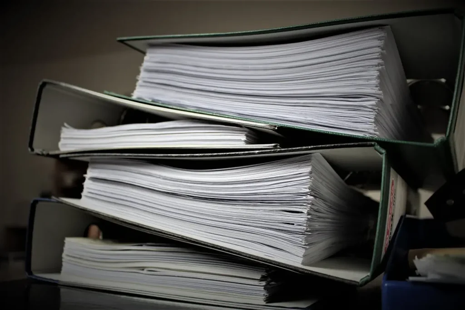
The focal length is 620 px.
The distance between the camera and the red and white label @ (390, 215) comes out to 19.5in.
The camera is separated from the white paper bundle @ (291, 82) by 21.1in.
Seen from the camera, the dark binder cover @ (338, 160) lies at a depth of 21.3in.
